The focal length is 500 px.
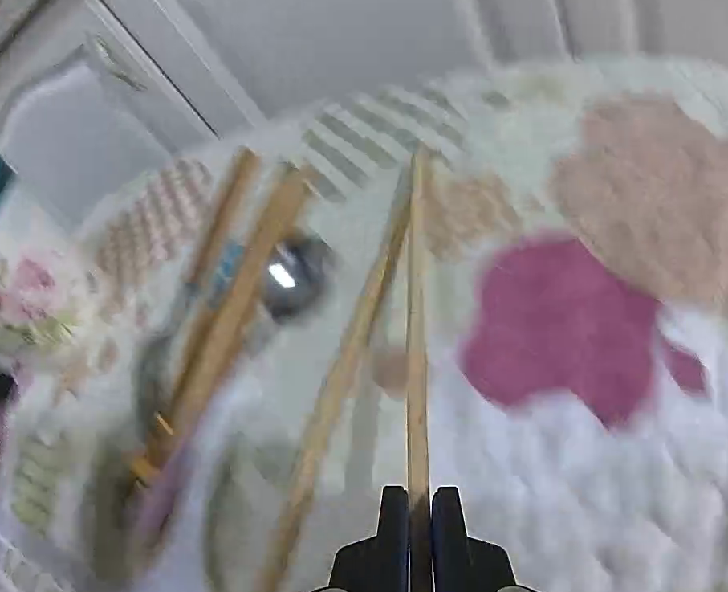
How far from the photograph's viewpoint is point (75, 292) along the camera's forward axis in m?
0.298

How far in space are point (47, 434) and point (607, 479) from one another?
1.083ft

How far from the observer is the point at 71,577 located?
0.204m

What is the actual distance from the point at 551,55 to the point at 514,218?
36.9 centimetres

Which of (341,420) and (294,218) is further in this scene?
(294,218)

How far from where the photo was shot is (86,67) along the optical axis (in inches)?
20.22

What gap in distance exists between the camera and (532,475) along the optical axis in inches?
5.57

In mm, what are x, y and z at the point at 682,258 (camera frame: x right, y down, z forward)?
(117, -18, 157)

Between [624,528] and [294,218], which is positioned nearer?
[624,528]

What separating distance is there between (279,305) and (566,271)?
0.407 ft

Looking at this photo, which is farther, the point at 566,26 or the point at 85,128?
the point at 85,128

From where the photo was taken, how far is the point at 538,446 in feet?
0.480

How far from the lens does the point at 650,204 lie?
176 mm

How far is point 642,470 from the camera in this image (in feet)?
0.413

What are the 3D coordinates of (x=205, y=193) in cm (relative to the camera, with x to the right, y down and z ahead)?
(-11.1, -7.3, 33.0)

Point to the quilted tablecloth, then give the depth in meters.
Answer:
[605,491], 0.128 meters

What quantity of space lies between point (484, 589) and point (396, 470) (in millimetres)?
90

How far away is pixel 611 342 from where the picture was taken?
0.505ft
